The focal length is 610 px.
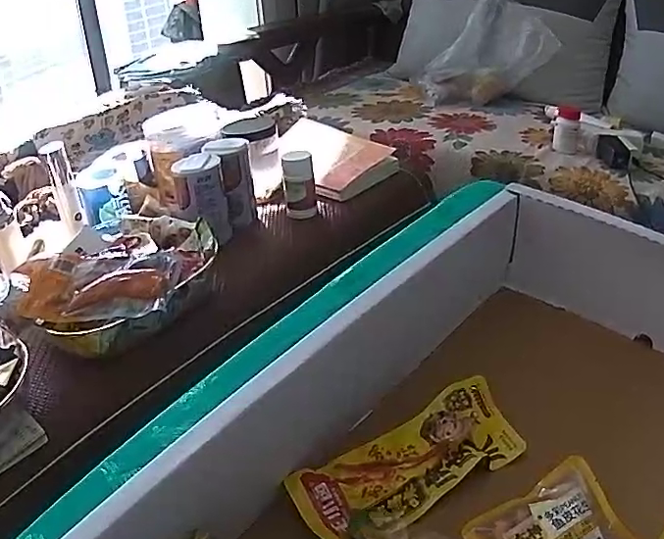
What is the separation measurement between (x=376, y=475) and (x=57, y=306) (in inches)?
16.48

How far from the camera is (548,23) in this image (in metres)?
1.33

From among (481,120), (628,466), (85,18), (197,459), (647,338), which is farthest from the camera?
(85,18)

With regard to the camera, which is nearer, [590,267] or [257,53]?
[590,267]

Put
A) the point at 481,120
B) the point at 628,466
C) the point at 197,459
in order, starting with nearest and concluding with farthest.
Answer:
1. the point at 197,459
2. the point at 628,466
3. the point at 481,120

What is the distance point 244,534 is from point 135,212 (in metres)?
0.61

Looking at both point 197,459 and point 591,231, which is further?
point 591,231

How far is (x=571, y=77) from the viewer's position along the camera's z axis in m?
1.34

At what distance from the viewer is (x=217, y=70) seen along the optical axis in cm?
148.6

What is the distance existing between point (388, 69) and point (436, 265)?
1.34 m

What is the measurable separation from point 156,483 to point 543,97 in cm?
135.8

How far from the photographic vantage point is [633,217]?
38.17 inches

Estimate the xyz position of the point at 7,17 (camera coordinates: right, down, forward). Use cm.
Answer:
(-145.8, -129.2, 238.5)

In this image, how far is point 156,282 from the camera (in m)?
0.63

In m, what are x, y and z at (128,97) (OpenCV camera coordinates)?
(-0.430, -0.396, 1.240)

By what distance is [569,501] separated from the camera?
0.34 m

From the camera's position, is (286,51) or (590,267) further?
(286,51)

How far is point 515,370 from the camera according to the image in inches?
19.64

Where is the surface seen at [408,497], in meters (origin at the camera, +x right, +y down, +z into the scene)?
(0.053, 0.153, 0.386)

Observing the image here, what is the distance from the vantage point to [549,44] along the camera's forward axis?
1317mm

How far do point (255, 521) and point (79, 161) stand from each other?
97.9cm

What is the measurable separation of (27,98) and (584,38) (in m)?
2.45

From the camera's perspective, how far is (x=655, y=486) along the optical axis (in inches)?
15.05
